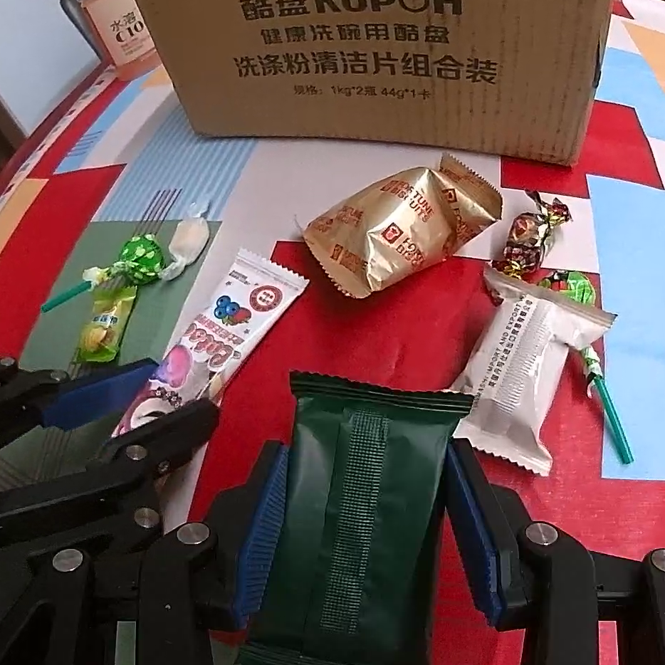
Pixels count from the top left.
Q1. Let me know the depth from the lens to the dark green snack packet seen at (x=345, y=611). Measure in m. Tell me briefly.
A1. Around 0.096 m.

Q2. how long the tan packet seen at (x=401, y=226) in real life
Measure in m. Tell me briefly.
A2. Estimated 0.075 m.

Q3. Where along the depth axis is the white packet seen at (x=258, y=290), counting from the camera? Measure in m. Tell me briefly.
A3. Roughly 0.189 m from the viewpoint.

